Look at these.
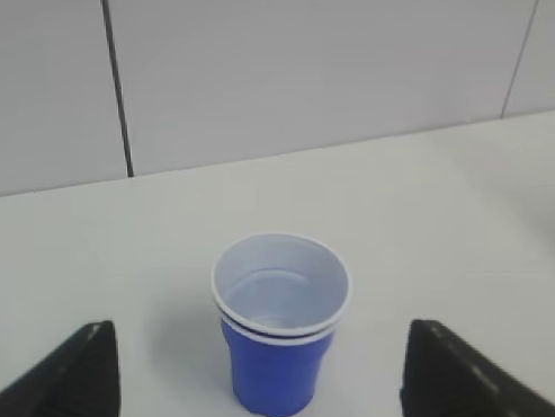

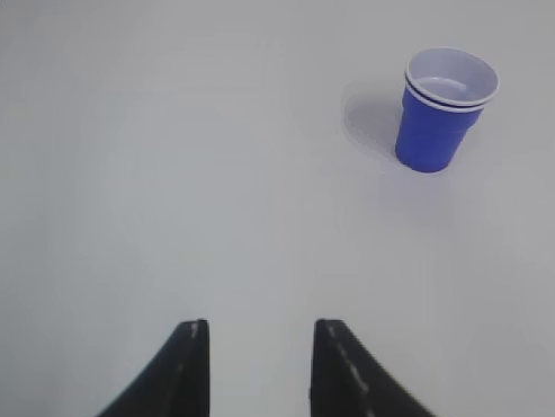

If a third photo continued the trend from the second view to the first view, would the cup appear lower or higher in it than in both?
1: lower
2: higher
1

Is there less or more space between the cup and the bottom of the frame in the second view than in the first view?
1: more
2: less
1

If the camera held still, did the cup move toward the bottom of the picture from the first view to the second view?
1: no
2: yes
1

